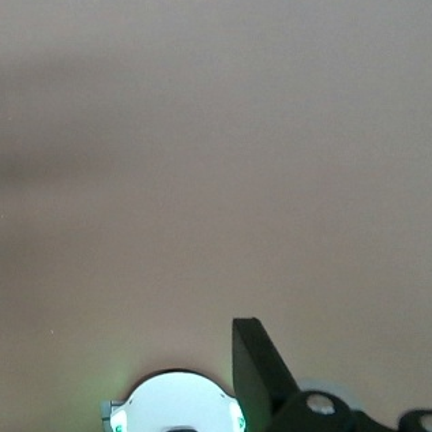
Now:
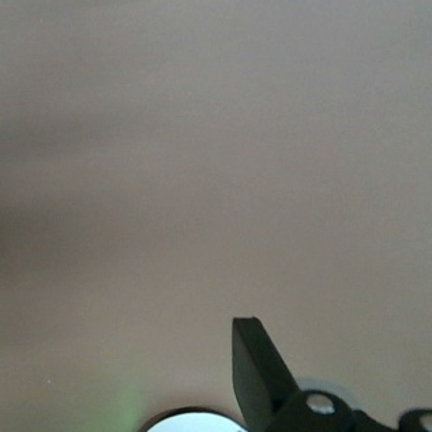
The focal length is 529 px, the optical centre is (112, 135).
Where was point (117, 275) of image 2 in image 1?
[121, 232]
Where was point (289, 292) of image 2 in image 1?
[273, 262]
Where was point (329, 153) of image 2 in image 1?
[313, 133]
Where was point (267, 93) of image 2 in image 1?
[262, 75]
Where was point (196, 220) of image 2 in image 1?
[195, 185]
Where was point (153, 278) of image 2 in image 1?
[152, 238]
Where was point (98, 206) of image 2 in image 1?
[111, 165]
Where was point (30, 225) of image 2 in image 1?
[50, 178]
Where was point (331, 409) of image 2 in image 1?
on the gripper
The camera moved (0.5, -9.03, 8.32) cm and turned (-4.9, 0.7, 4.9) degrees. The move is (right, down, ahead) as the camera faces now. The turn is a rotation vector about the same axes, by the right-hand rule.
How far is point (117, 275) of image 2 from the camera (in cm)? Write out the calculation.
Same point in image 1: (121, 232)
Lens distortion: small
With the camera's turn undone = (121, 232) rotated by (4.9, -0.7, -4.9) degrees = (121, 185)
Shift in y = 185 − 275 = -90 px
Pixels from centre = 185 − 135 = 50 px
Depth = (focal length × move down − pixels from centre × move ahead) ÷ shift = (529 × (-9.03) − 50 × 8.32) ÷ (-90) = (-4776.87 − 416) ÷ (-90) = -5192.87 ÷ (-90) = 57.7 cm
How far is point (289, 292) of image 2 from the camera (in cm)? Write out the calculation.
Same point in image 1: (273, 262)
Lens distortion: small
With the camera's turn undone = (273, 262) rotated by (4.9, -0.7, -4.9) degrees = (272, 201)
Shift in y = 201 − 292 = -91 px
Pixels from centre = 201 − 135 = 66 px
Depth = (focal length × move down − pixels from centre × move ahead) ÷ shift = (529 × (-9.03) − 66 × 8.32) ÷ (-91) = (-4776.87 − 549.12) ÷ (-91) = -5325.99 ÷ (-91) = 58.5 cm
